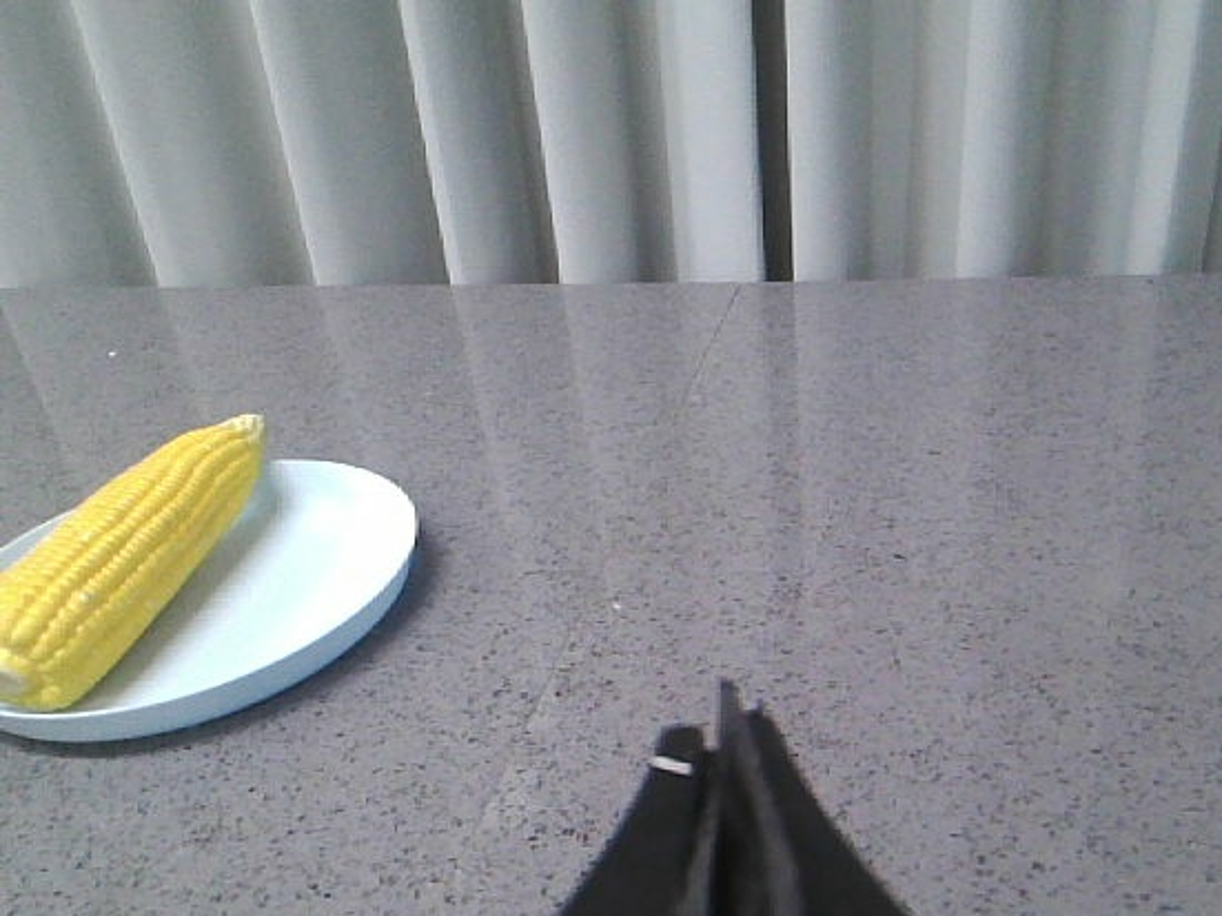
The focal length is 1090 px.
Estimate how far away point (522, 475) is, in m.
0.542
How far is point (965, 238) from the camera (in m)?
0.743
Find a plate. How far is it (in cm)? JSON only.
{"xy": [307, 566], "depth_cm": 47.1}
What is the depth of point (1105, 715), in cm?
36.0
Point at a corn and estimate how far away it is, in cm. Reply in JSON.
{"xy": [85, 593], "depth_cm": 39.6}
